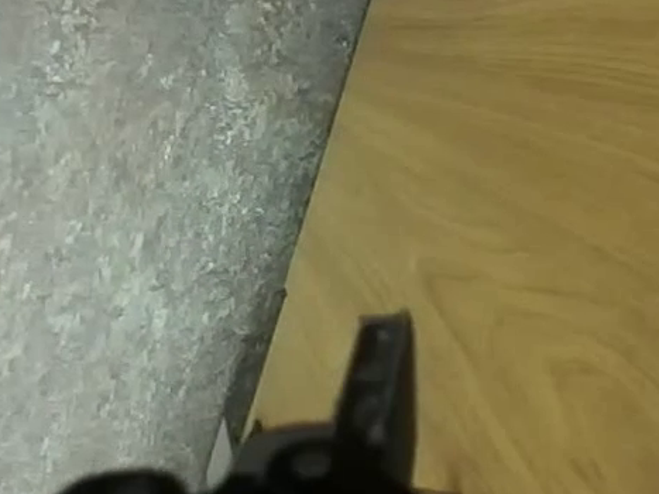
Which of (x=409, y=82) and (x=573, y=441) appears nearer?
(x=573, y=441)

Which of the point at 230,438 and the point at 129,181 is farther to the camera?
the point at 230,438

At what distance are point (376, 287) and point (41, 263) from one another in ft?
1.271

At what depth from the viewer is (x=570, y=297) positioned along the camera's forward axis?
36.5 centimetres

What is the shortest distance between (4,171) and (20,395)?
0.607 feet

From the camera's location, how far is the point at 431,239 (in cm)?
51.6

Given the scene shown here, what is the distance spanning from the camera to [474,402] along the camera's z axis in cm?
42.0

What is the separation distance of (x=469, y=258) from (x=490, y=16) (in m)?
0.132

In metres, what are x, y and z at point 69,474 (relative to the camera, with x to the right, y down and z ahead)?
(-0.214, 0.191, 0.917)

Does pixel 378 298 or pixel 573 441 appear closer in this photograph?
pixel 573 441

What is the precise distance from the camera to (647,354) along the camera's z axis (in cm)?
30.8

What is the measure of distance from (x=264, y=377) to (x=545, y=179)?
0.421m

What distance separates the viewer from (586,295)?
354 millimetres

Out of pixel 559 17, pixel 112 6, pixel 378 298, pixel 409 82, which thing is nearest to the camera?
pixel 559 17

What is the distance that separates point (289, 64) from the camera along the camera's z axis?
2.843ft

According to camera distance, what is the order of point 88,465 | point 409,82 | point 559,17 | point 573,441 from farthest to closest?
point 88,465
point 409,82
point 559,17
point 573,441

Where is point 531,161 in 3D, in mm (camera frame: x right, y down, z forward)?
(84, -36, 424)

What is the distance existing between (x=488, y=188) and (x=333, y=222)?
0.823 feet

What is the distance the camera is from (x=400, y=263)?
554mm

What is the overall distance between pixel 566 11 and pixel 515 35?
51mm

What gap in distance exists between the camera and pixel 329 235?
0.702m

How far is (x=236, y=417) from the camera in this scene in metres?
0.927

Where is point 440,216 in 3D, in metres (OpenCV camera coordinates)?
(0.056, -0.015, 0.510)
